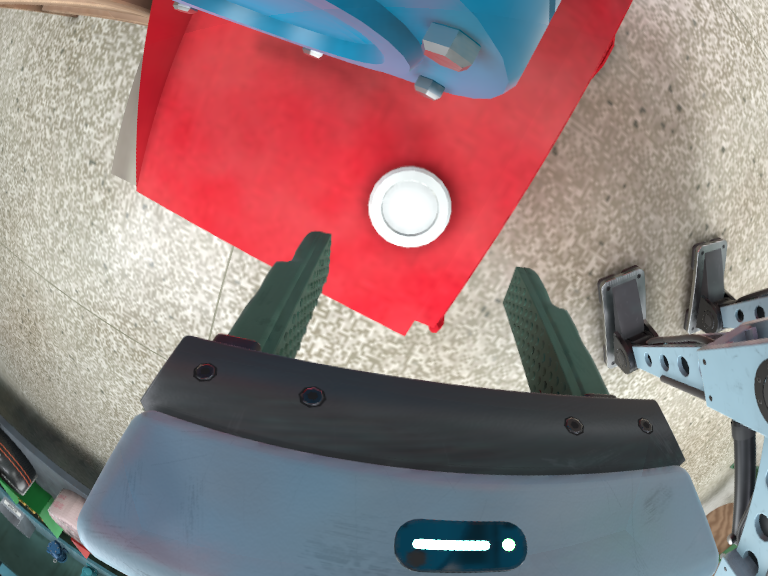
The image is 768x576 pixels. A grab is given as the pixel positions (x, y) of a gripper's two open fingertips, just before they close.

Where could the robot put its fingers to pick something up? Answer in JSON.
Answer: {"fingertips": [[352, 209], [467, 201]]}

